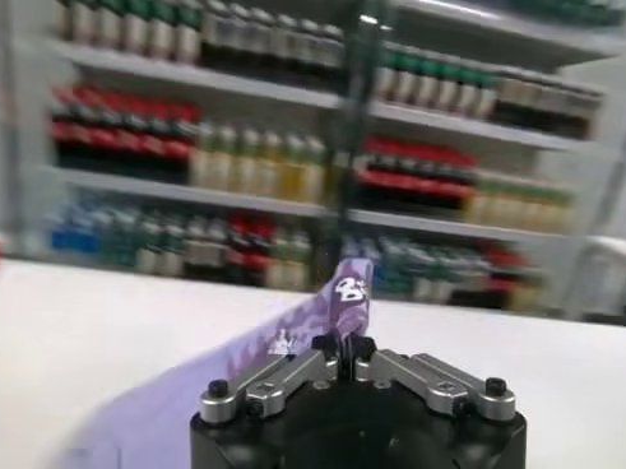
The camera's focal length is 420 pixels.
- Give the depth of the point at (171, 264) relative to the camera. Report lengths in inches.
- Around 54.8 inches
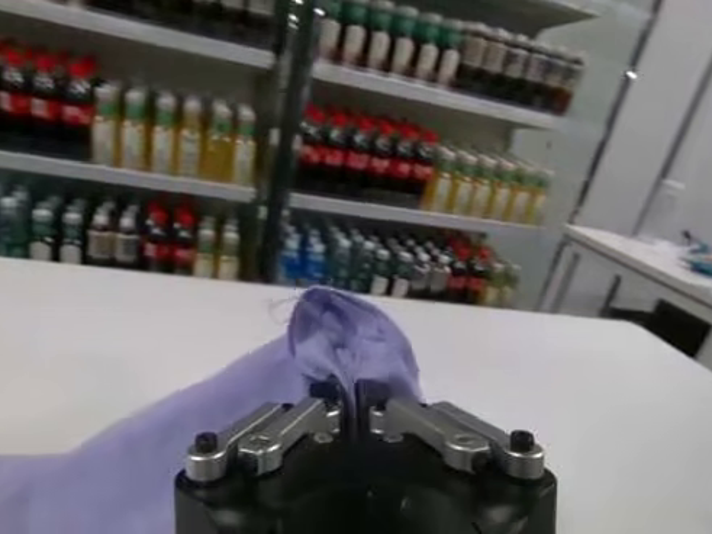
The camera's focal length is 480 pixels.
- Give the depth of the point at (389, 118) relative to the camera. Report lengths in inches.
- Around 60.7 inches
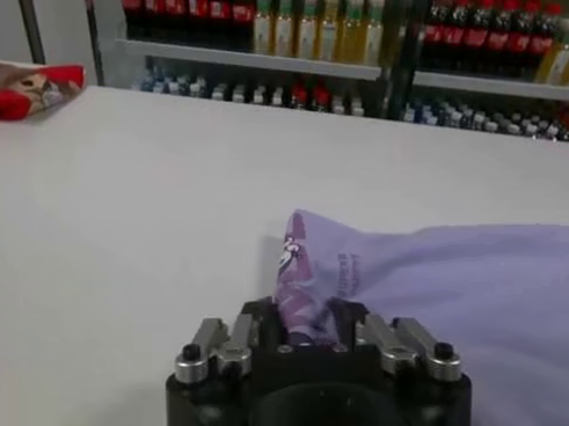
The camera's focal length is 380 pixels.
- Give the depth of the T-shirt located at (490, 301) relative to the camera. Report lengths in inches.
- Around 9.9 inches
